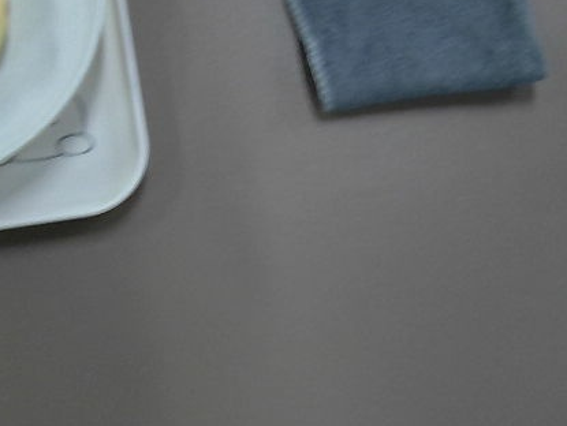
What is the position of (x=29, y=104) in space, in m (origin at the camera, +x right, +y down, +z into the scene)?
(-0.131, -0.056, 0.326)

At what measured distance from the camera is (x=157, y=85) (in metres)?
0.342

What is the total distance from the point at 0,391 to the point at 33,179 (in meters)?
0.107

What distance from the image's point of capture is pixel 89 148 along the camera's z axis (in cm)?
33.1

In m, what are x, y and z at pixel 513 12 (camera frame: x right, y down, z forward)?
(0.127, -0.111, 0.356)

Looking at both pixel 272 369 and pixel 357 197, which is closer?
pixel 272 369

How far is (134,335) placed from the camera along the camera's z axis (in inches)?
12.39

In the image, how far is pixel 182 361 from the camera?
31.4 centimetres

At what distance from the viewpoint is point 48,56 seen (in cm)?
33.4

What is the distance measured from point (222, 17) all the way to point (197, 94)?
4.7 centimetres

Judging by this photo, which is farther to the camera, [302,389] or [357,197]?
[357,197]

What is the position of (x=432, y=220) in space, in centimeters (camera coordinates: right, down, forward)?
(7.9, 0.4, 33.5)

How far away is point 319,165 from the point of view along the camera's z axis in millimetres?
337

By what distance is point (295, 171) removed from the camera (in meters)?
0.336

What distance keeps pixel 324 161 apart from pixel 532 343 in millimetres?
143

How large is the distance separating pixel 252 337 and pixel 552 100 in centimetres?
21.0

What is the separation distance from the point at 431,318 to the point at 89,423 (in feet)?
0.587

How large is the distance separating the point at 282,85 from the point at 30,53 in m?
0.134

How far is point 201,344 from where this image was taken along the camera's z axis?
0.316 m

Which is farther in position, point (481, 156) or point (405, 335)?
point (481, 156)

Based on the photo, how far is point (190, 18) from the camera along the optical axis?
350 millimetres
